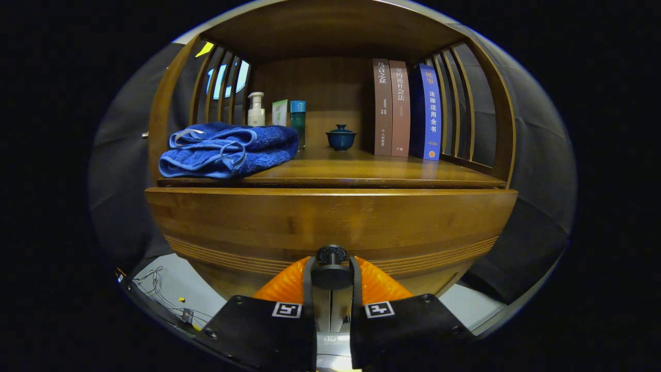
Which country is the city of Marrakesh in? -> Morocco
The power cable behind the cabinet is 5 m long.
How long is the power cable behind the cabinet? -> The power cable is 5 m long.
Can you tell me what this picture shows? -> A fisheye view of a wooden shelf holding a folded cloth, bottles, a small lidded cup and some thick books, with a gripper in the foreground.
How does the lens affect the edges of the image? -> Fisheye distortion with black corners
How far apart, point to point, are the folded blue towel at (227, 151) and the teal bottle at (298, 123)? -> 252 millimeters
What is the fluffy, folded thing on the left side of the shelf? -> It looks like a folded blue towel.
Estimate how far from the lens the folded blue towel at (227, 151) is. -> 144 millimeters
